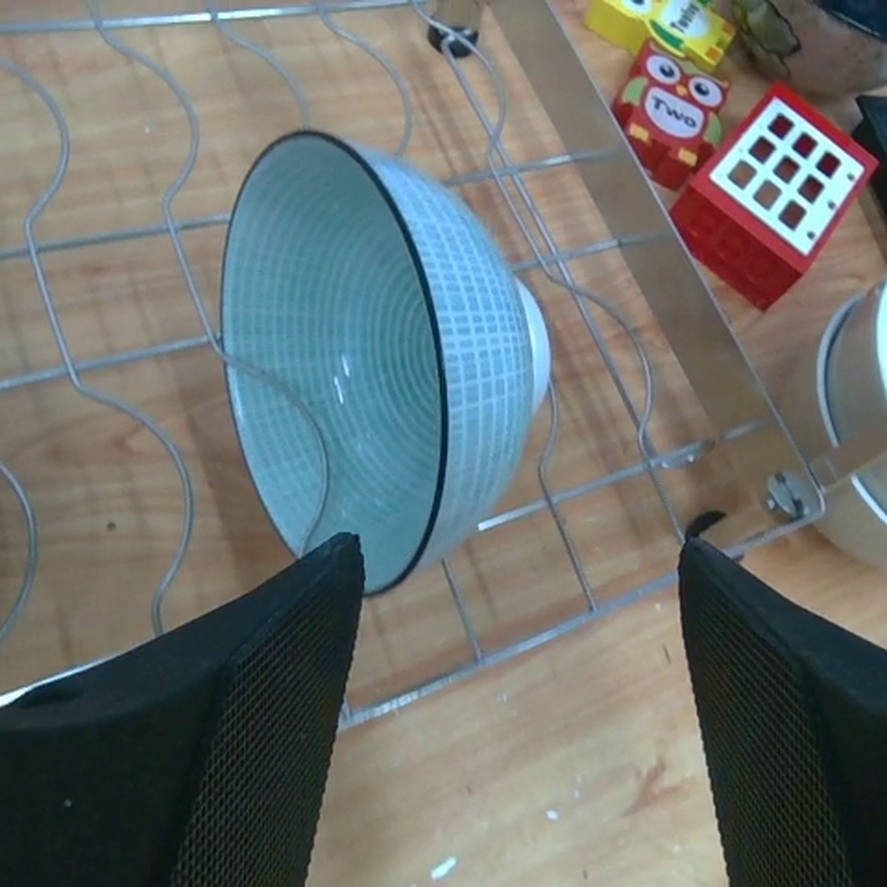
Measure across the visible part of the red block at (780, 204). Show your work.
Physical size ≈ 6.2 cm
Edges: (715, 152), (824, 240)
Size in pixels = √((824 - 715)² + (240 - 152)²) = 140 px
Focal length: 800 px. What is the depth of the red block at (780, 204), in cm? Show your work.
Depth = focal length × physical size / size in pixels = 800 × 6.2 / 140 = 35.4 cm
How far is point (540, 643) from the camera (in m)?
0.28
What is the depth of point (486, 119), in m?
0.36
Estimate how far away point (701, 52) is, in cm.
39.7
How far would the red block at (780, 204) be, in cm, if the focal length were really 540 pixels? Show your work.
Depth = focal length × physical size / size in pixels = 540 × 6.2 / 140 = 23.9 cm
